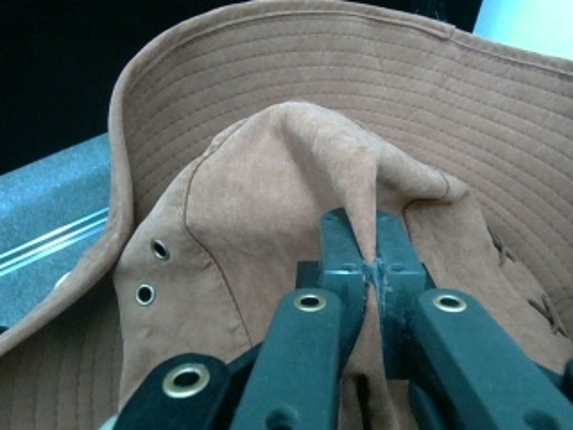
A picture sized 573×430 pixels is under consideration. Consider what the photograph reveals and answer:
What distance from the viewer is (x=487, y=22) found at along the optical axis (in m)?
1.379

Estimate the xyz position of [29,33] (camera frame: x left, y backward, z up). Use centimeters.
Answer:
(65.6, -105.7, 46.7)

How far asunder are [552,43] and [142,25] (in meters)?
1.303

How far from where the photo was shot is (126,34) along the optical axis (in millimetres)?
1157

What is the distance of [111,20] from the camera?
111.0cm

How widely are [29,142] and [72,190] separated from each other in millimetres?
203

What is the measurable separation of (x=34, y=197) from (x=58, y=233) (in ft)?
0.695

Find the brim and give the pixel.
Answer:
[514,115]

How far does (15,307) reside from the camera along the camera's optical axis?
3.898 feet

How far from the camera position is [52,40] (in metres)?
1.095

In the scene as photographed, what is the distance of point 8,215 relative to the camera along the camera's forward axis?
1.400 meters

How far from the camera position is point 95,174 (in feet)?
4.827

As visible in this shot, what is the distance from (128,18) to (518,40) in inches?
50.58

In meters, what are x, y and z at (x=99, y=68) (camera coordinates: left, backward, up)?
(0.553, -1.208, 0.435)

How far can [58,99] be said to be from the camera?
48.60 inches
